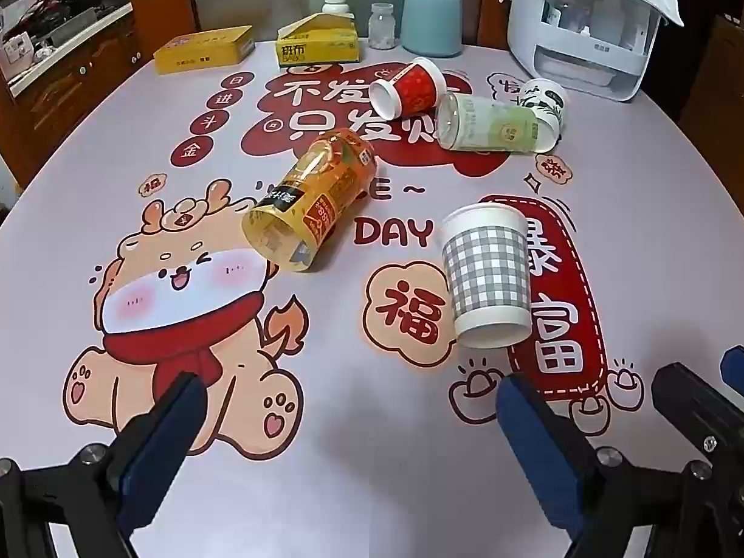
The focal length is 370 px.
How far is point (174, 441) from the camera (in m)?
0.087
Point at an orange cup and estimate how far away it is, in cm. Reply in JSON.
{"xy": [313, 200], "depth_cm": 27.3}
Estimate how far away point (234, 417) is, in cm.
23.3
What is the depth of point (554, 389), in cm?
23.5
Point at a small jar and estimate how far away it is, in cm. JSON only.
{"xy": [382, 26], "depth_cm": 55.7}
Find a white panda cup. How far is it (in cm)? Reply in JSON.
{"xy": [544, 96], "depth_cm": 37.0}
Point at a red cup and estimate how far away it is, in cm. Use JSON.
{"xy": [406, 89], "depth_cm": 39.4}
